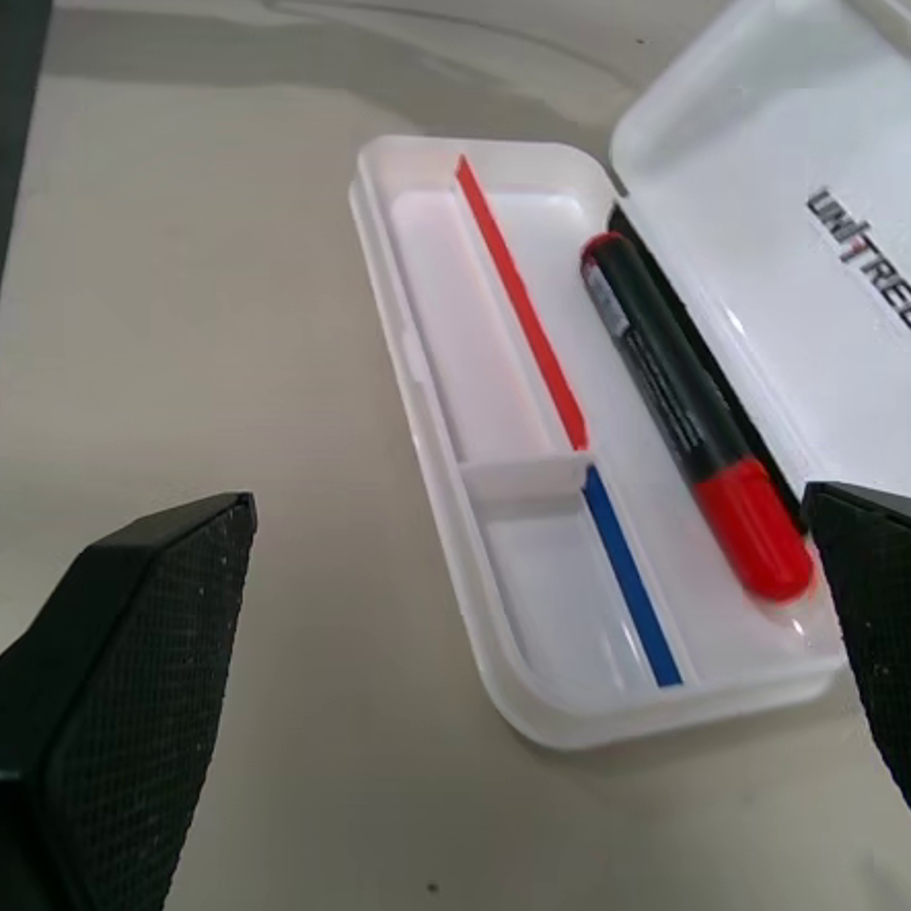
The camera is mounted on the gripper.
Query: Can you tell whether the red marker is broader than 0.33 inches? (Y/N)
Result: Y.
